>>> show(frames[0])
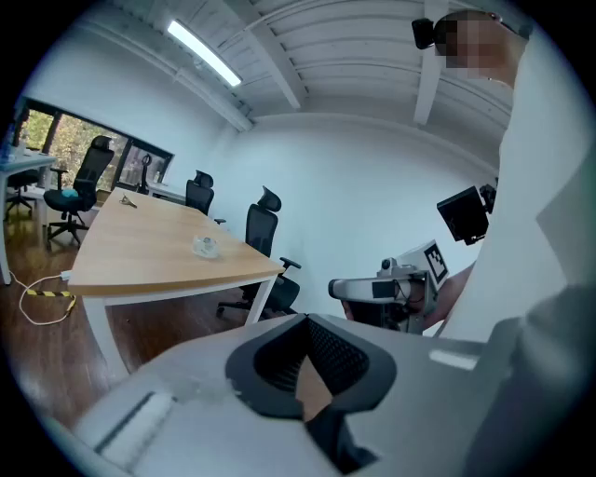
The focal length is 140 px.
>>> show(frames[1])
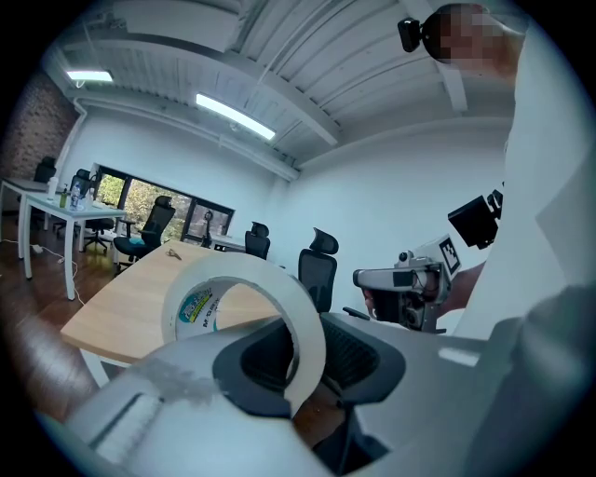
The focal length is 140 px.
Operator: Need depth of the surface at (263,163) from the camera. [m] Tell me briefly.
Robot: The surface at (263,163) lies at roughly 2.46m from the camera.
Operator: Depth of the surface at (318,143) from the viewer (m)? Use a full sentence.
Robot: The distance from the camera to the surface at (318,143) is 2.19m.
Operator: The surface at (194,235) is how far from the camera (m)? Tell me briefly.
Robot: The surface at (194,235) lies at roughly 2.62m from the camera.
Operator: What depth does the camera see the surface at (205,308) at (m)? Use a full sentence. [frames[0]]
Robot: The camera sees the surface at (205,308) at a depth of 1.06m.
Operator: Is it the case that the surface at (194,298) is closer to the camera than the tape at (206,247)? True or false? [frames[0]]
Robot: false
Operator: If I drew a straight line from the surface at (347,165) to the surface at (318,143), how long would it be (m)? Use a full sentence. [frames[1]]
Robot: The surface at (318,143) lies at a distance from the surface at (347,165) of about 0.92m.
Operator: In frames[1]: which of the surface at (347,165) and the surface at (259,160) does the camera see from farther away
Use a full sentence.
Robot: Of the surface at (347,165) and the surface at (259,160), the one sitting further away is the surface at (259,160).
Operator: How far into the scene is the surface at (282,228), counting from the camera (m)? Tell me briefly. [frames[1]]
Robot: The camera is separated from the surface at (282,228) by 2.53m.
